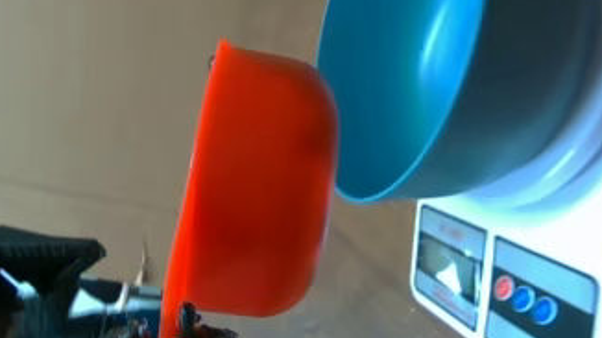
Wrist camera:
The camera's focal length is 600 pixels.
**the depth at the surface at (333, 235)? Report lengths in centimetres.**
58.2 cm

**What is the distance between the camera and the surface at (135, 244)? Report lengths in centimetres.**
110.2 cm

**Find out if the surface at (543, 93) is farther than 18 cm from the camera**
yes

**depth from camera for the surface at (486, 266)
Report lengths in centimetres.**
33.5 cm

